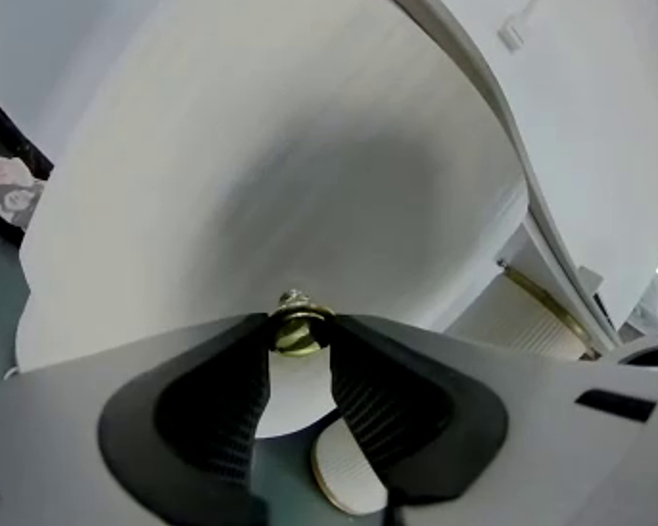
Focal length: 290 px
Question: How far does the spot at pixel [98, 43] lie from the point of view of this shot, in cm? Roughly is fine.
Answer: I'd estimate 50 cm.

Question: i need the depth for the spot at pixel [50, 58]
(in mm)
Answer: Roughly 481 mm from the viewpoint.

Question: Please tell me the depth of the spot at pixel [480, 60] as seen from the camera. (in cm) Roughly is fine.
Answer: It's roughly 14 cm from the lens.

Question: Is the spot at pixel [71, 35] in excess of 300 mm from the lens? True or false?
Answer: true

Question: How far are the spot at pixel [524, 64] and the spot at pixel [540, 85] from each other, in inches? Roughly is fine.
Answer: Roughly 4 in.

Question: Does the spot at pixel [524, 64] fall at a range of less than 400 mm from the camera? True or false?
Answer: false

